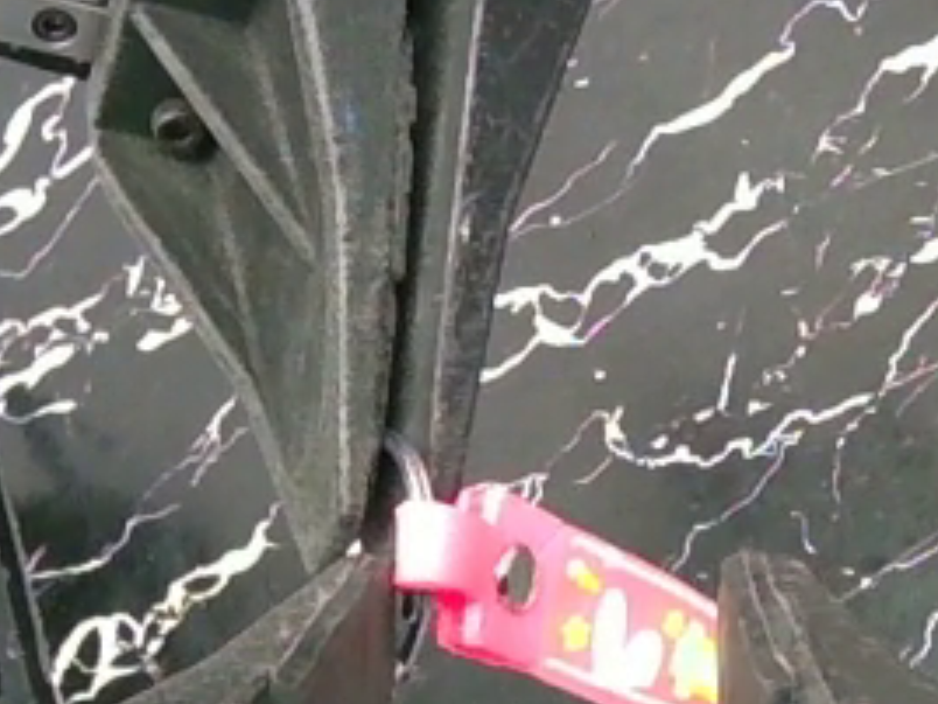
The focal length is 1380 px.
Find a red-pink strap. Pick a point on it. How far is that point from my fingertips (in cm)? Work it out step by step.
Where the fingertips would meet: at (553, 574), depth ≈ 14.9 cm
Red-pink strap: at (544, 600), depth ≈ 16.2 cm
Ahead = object depth - fingertip depth = 16.2 - 14.9 = 1.3 cm
Right of the fingertips ≈ -0.2 cm
Down from the fingertips ≈ 0.5 cm
Total distance = sqrt(ahead^2 + right^2 + down^2) = sqrt(1.3^2 + (-0.2)^2 + 0.5^2) = 1.4 cm
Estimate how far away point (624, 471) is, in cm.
39.2
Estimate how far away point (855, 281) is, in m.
0.386
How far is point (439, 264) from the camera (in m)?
0.157
